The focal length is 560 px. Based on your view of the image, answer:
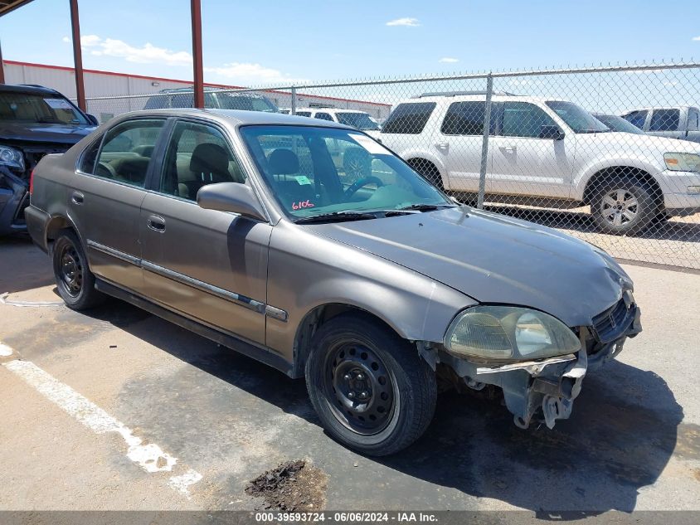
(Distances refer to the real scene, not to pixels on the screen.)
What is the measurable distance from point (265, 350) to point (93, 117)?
7.67m

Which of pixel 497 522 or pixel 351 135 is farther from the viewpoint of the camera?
pixel 351 135

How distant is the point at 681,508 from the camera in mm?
2460

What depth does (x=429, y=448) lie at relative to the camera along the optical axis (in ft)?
9.46

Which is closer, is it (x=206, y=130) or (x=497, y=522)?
(x=497, y=522)

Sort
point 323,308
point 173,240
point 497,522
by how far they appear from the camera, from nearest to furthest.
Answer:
1. point 497,522
2. point 323,308
3. point 173,240

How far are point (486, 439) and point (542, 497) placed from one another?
497 millimetres

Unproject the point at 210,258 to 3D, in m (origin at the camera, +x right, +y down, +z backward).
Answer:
(-0.82, -0.02, -3.29)

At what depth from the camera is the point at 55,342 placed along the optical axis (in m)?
4.13

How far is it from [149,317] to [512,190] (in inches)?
232

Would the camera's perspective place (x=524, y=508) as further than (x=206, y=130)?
No

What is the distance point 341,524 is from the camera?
7.64 feet

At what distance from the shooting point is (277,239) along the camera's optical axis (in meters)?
2.96

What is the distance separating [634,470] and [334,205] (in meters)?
2.08

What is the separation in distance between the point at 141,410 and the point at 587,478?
93.5 inches

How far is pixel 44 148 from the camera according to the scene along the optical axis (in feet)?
24.3

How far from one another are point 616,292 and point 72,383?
3.21 m

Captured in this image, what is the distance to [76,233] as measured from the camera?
14.7ft

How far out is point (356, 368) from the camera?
276 centimetres

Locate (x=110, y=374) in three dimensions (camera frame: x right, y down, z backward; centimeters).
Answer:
(-155, 72, -364)

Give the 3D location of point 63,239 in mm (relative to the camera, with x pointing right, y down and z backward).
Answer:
(-2361, -192, -4642)

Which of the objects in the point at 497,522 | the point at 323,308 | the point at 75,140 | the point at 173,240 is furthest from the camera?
the point at 75,140

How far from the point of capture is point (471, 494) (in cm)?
253
